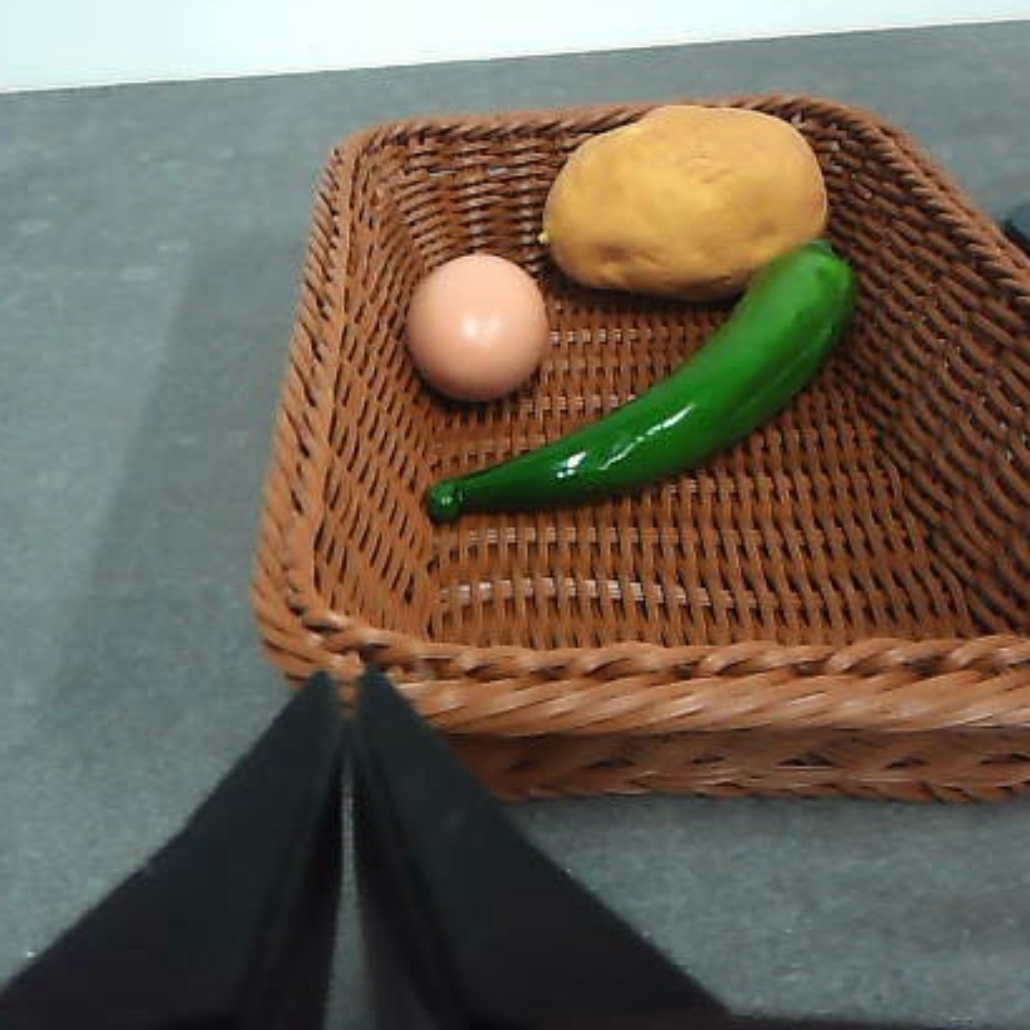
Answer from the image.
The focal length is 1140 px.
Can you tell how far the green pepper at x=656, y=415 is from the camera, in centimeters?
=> Maybe 31.0 cm.
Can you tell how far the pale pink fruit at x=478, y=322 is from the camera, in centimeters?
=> Maybe 33.7 cm.
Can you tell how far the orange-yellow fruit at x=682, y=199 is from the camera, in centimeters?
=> Maybe 36.3 cm.
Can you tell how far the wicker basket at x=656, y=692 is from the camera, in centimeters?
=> Maybe 19.3 cm.
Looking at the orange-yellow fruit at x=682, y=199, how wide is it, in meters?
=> It's about 0.064 m across.
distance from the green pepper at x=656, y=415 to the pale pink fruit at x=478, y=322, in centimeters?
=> Looks like 6.0 cm.
